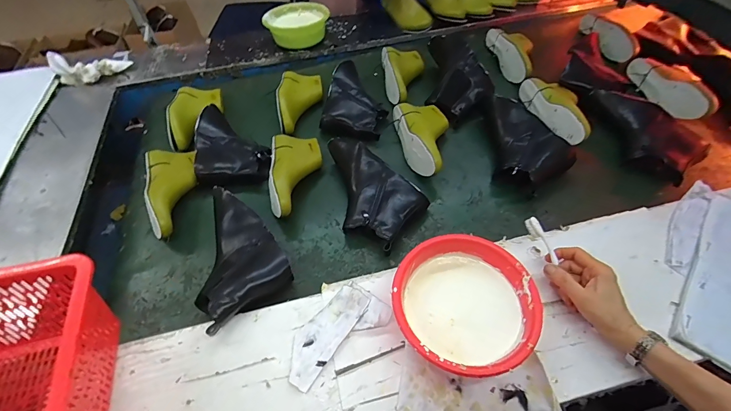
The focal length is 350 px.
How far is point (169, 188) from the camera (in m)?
0.677
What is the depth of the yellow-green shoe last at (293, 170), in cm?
72.4
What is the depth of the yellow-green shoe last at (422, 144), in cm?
76.5
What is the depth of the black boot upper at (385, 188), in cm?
68.8
